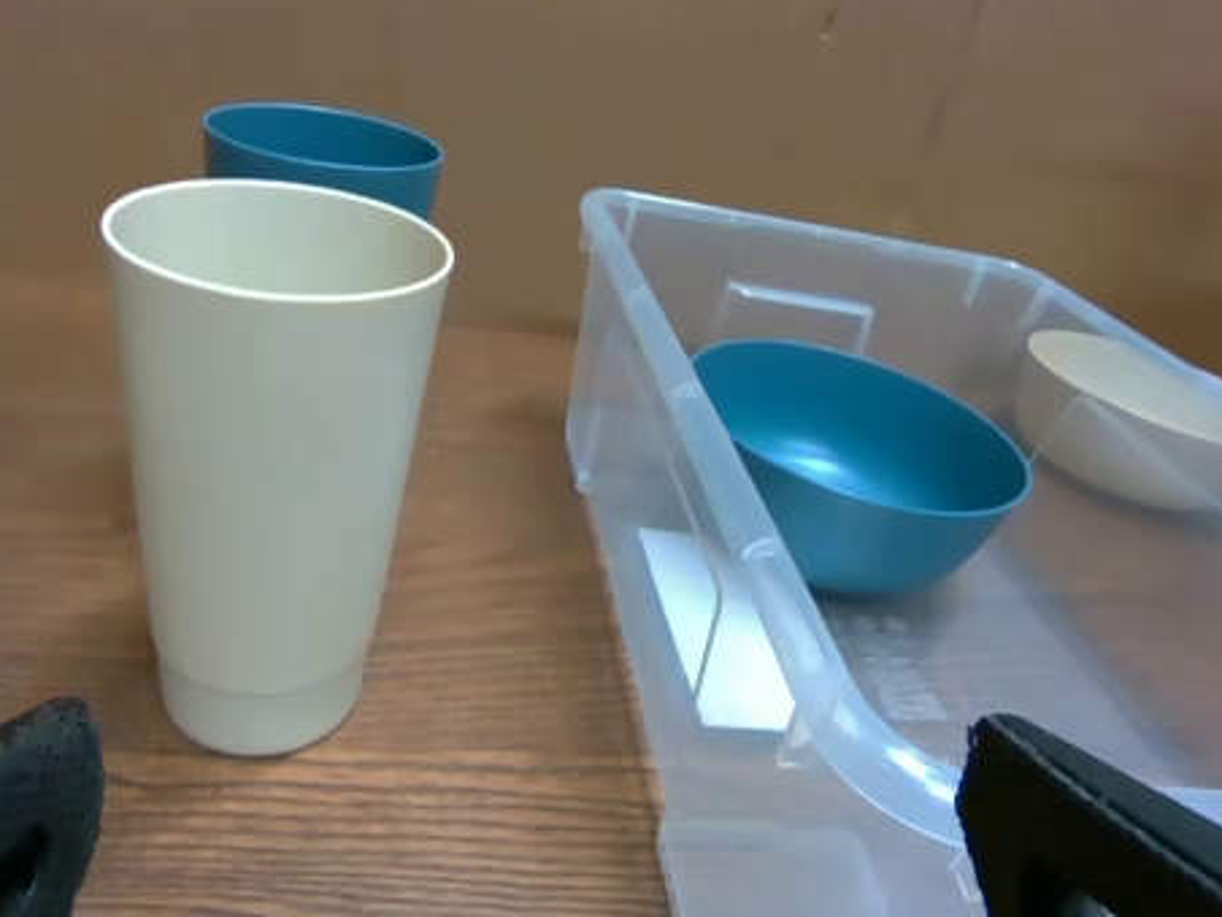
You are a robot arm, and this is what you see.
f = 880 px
Operator: If the hand sits mid-frame, which side of it, right or left, has more room to spare because of the cream tumbler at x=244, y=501?
Robot: Right.
Operator: Someone sees this photo directly on a screen. Which half, right or left, should they look at to find the white bowl at x=1163, y=444?
Robot: Right.
